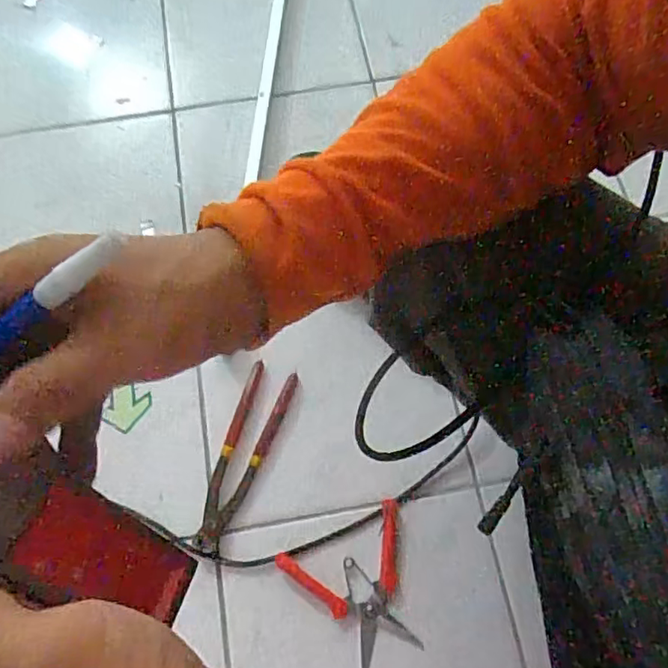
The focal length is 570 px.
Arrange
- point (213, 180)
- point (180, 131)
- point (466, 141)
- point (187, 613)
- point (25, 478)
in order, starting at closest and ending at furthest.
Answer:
point (25, 478), point (466, 141), point (187, 613), point (180, 131), point (213, 180)

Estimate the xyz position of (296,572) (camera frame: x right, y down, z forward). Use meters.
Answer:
(-0.040, 0.256, 0.609)

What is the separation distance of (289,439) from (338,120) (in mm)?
542

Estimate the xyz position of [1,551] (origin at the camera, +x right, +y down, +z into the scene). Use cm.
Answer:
(-11.7, 7.6, 19.8)

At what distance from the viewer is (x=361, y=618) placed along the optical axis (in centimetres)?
59.3

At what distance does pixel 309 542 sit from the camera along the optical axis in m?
0.621

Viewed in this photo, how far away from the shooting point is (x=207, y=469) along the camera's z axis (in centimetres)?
65.7

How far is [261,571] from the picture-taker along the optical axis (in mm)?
632

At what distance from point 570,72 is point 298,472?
50.4 centimetres

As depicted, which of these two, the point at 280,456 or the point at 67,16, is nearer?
the point at 280,456

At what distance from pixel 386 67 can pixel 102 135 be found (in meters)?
0.438

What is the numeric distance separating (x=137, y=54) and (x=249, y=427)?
78.8 cm

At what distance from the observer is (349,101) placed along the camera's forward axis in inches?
35.54

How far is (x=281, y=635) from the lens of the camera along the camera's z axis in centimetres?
61.9

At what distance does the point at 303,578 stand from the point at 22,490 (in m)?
0.457

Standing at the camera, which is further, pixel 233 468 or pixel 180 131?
pixel 180 131

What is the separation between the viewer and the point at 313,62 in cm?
83.6

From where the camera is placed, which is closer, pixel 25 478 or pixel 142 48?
pixel 25 478

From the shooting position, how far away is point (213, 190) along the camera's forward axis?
3.343 feet

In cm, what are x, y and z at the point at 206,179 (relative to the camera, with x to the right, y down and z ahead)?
(-22.1, -26.6, 98.6)

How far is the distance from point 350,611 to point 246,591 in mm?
119

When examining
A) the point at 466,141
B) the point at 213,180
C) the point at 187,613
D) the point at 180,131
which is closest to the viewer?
the point at 466,141

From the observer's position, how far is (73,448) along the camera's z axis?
0.710 ft
